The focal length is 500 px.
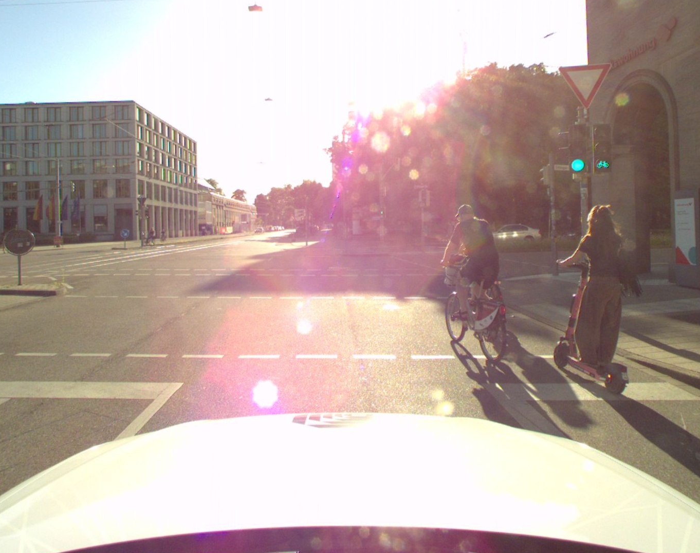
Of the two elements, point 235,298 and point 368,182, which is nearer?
point 235,298

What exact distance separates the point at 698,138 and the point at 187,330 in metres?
10.5

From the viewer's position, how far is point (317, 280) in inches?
574

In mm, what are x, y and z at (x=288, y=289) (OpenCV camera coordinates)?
(-1621, 298, 12603)

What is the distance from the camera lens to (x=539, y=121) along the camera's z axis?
4273cm

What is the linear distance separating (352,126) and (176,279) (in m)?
39.0

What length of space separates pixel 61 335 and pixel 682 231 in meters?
11.5

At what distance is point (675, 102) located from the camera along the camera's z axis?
35.4ft

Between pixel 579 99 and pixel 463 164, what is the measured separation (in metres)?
33.7

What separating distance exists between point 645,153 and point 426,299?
25.8 ft

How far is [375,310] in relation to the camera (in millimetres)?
9559

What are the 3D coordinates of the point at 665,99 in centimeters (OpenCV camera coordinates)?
(690, -387, 1099)

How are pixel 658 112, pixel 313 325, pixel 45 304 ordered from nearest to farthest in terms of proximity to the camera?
pixel 313 325, pixel 45 304, pixel 658 112

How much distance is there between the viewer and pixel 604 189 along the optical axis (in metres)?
13.8

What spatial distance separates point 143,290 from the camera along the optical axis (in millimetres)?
12303

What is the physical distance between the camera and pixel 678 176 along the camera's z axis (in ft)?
35.6

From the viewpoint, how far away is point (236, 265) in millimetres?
19279

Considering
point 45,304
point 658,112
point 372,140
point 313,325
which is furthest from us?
point 372,140

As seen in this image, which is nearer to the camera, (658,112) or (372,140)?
(658,112)

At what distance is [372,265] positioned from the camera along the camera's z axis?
19.4 metres

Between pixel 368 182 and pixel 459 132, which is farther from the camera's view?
pixel 368 182

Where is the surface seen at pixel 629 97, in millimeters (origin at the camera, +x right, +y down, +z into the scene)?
(7088, -4542, 12730)

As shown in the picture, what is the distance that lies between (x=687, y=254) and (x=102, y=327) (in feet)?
36.1
